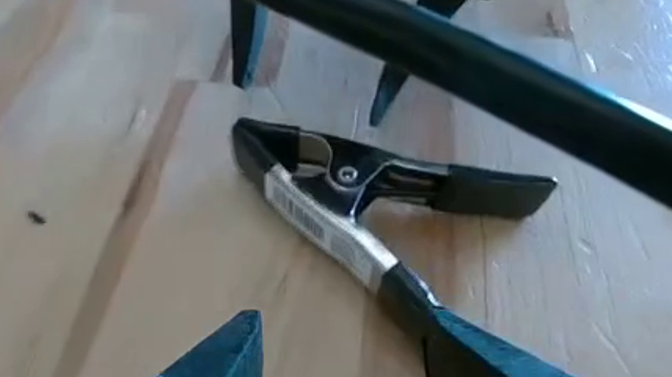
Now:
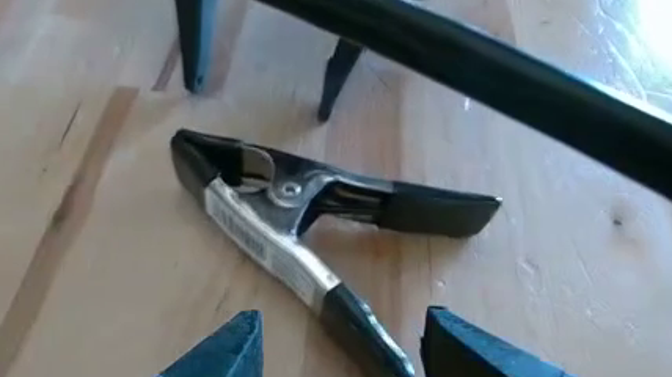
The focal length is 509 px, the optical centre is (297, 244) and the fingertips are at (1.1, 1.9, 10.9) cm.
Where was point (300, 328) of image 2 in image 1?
[358, 307]
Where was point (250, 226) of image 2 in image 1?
[309, 210]
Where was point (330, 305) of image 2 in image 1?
[388, 285]
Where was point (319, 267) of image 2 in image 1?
[377, 248]
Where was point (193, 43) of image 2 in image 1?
[248, 37]
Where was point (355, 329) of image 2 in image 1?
[413, 307]
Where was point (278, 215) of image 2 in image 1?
[336, 199]
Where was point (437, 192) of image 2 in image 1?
[492, 174]
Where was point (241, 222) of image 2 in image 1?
[300, 205]
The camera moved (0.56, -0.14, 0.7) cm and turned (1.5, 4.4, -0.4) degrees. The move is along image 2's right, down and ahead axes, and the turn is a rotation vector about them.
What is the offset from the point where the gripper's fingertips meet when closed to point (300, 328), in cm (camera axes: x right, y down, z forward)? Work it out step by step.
Same point in image 1: (358, 307)
Lens distortion: small
With the camera's turn undone = (358, 307) rotated by (-1.5, -4.4, 0.4) degrees = (318, 320)
Disparity in x = 318 - 300 = 18 px
Pixels from centre = 318 - 297 = 21 px
Depth = (focal length * move right - pixels from centre * move ahead) / disparity = (509 * 0.56 - 21 * 0.7) / 18 = (285.04 - 14.7) / 18 = 270.34 / 18 = 15.0 cm
Right of the camera = (x - centre x) * depth / focal length = (300 - 297) * 15.0 / 509 = 0.1 cm
Down from the camera = (y - centre y) * depth / focal length = (328 - 244) * 15.0 / 509 = 2.5 cm
Offset = (right, down, depth) - fingertips = (0.1, 2.5, 15.0) - (1.1, 1.9, 10.9) = (-1.0, 0.6, 4.1) cm
Between the fingers? no
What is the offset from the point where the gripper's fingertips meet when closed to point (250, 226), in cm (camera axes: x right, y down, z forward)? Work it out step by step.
Same point in image 1: (309, 210)
Lens distortion: small
With the camera's turn undone = (309, 210) rotated by (-1.5, -4.4, 0.4) degrees = (270, 223)
Disparity in x = 270 - 250 = 20 px
Pixels from centre = 270 - 297 = -27 px
Depth = (focal length * move right - pixels from centre * move ahead) / disparity = (509 * 0.56 - (-27) * 0.7) / 20 = (285.04 - (-18.9)) / 20 = 303.94 / 20 = 15.2 cm
Right of the camera = (x - centre x) * depth / focal length = (250 - 297) * 15.2 / 509 = -1.4 cm
Down from the camera = (y - centre y) * depth / focal length = (226 - 244) * 15.2 / 509 = -0.5 cm
Offset = (right, down, depth) - fingertips = (-1.4, -0.5, 15.2) - (1.1, 1.9, 10.9) = (-2.5, -2.4, 4.3) cm
Between the fingers? no
